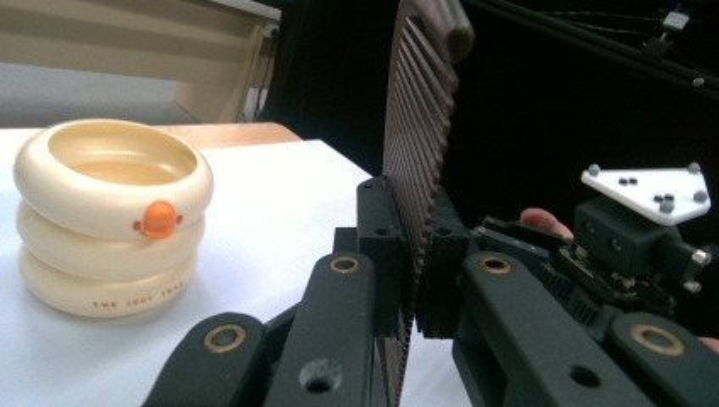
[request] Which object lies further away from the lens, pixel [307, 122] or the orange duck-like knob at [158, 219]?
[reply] pixel [307, 122]
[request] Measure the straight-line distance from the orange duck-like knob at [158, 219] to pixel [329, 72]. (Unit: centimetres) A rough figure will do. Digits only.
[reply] 132
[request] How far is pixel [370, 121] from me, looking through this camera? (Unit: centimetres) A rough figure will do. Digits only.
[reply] 136
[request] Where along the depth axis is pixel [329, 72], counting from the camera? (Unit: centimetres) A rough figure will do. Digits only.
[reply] 141
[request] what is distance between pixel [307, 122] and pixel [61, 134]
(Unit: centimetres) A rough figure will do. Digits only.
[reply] 135
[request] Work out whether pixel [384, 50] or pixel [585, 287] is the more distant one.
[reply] pixel [384, 50]
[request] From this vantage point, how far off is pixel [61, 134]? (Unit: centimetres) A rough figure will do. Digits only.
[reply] 22
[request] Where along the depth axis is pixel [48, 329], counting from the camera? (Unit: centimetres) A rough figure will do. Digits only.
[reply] 22
